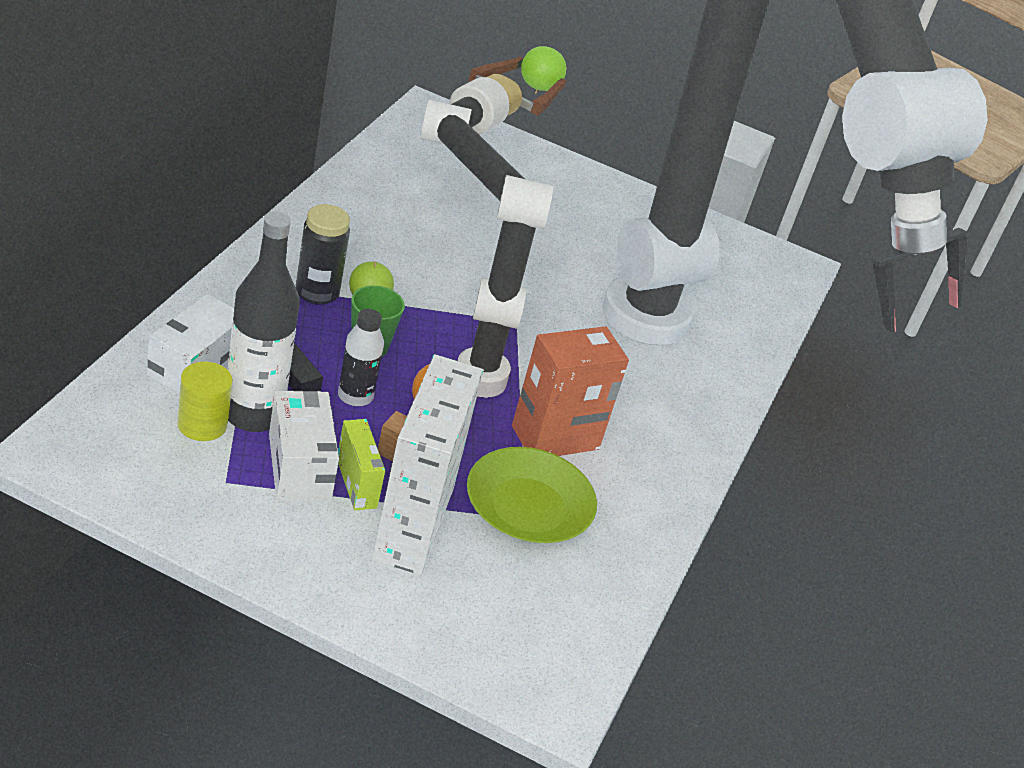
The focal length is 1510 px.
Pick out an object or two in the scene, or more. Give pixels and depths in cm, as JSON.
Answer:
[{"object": "bottle", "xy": [263, 330], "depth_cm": 178.6}, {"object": "plate", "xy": [532, 495], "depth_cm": 190.3}]

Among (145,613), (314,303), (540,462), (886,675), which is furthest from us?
(886,675)

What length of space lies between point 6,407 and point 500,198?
0.787 m

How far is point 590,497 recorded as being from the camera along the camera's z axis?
1.896m

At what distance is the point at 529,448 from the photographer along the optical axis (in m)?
1.937

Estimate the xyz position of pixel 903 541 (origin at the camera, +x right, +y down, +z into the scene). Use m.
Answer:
(0.776, 0.312, 2.993)

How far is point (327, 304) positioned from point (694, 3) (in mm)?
2855

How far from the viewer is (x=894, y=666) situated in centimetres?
273.6

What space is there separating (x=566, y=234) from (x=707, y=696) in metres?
0.844

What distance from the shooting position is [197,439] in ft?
6.105

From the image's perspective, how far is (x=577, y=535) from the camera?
6.028 ft

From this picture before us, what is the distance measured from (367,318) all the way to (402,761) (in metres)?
0.827

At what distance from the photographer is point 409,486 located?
1.685 m

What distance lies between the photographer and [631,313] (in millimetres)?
2181

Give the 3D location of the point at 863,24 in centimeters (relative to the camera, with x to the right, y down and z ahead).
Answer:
(37.6, -38.4, 161.5)

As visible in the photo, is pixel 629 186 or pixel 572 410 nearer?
pixel 572 410

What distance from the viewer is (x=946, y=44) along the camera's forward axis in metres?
4.783

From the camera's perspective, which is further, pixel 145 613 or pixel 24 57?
pixel 145 613
